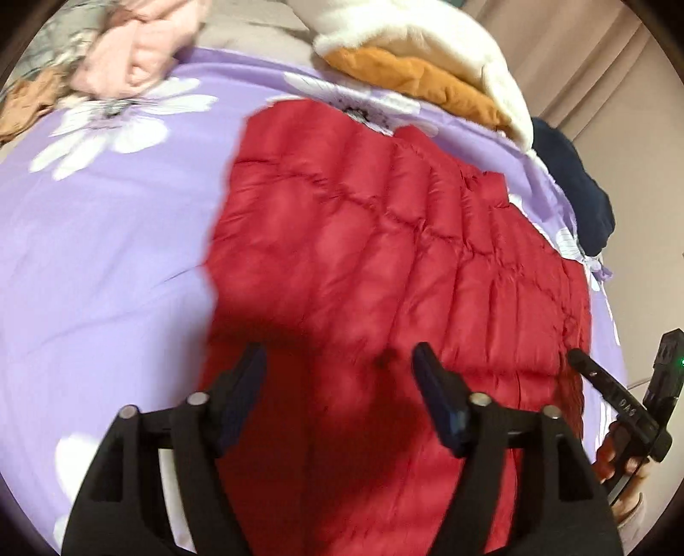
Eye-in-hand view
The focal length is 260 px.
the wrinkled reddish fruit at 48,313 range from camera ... wrinkled reddish fruit not found
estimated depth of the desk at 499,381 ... no desk in view
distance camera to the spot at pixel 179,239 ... 153 millimetres
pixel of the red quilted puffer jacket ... 364,257
